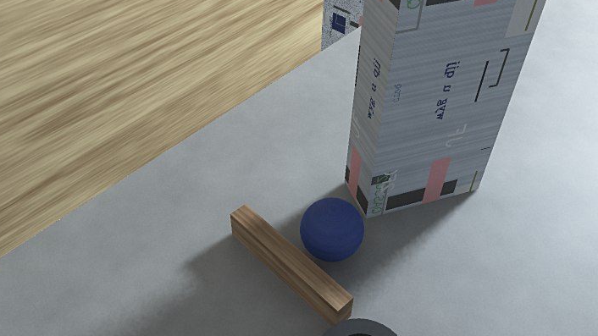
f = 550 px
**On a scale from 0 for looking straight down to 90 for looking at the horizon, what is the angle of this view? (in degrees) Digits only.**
45

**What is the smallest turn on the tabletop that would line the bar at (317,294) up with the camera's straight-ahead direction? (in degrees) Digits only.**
45

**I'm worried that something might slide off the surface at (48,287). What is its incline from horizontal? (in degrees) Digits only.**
0

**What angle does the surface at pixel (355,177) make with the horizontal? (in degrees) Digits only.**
90

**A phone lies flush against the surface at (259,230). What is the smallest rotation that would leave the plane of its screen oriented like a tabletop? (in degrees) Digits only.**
0

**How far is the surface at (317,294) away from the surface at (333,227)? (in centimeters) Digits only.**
4

